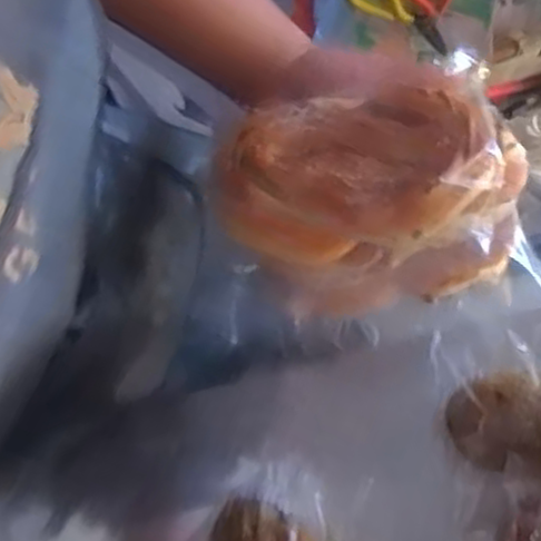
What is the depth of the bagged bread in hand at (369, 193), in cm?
48.7
